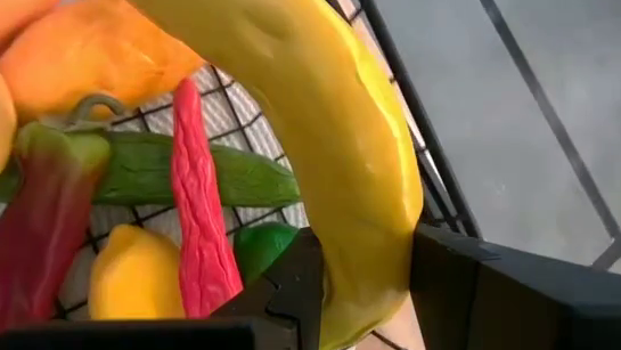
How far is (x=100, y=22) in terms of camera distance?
178 millimetres

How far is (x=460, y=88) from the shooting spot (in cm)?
148.0

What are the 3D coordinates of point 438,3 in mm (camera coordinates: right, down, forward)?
(533, -714, 1523)

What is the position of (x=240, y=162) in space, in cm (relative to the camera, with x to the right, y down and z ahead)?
(-3.7, -0.7, 20.0)

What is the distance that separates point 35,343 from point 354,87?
6.9 centimetres

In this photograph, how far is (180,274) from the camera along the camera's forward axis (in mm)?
173

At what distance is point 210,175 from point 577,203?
1.882 metres

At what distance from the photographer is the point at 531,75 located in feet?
5.365

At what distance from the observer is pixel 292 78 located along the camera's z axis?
8.3cm

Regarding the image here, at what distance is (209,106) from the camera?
24.0 centimetres

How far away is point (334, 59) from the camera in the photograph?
3.23 inches

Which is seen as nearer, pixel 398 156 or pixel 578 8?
pixel 398 156

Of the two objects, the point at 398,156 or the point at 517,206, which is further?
the point at 517,206

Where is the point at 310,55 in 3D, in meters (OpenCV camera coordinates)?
(0.000, -0.026, 0.081)

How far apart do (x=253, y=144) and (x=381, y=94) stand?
0.558ft

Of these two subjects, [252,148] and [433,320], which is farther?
[252,148]

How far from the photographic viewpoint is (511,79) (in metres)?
1.587

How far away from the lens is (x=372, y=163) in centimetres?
8.5

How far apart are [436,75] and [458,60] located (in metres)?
0.143

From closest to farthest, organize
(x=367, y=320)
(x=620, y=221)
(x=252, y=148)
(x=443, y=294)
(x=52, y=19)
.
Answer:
(x=443, y=294) → (x=367, y=320) → (x=52, y=19) → (x=252, y=148) → (x=620, y=221)

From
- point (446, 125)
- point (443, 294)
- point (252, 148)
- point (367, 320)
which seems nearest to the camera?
point (443, 294)

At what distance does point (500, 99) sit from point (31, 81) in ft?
5.548
